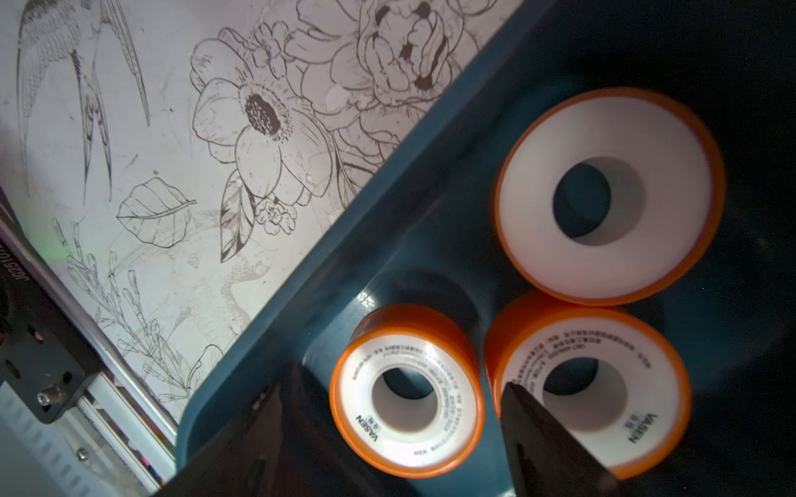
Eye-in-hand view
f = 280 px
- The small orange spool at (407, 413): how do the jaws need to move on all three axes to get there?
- 0.7 centimetres right, 4.0 centimetres down and 2.4 centimetres forward to reach the small orange spool at (407, 413).
